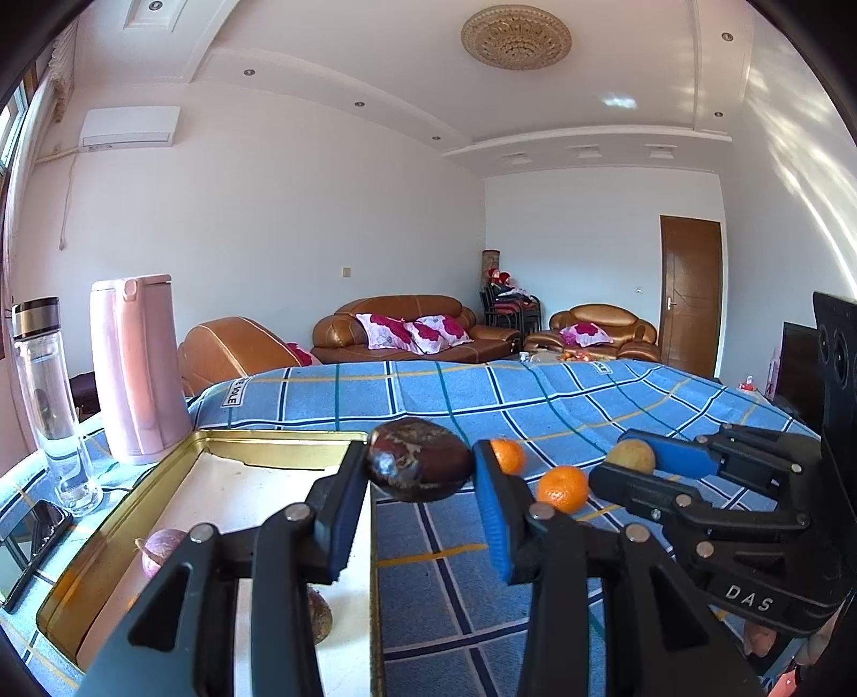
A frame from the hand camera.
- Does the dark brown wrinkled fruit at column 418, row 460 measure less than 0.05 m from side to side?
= Yes.
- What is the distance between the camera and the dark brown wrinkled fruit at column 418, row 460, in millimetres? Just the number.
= 103
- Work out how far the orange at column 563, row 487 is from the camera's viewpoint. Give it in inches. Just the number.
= 9.5
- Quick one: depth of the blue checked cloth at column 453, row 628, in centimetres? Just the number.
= 14.7
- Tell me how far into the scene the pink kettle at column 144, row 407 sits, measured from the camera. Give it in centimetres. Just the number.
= 24.9
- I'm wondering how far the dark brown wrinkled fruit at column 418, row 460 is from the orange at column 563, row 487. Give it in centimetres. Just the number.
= 19.6
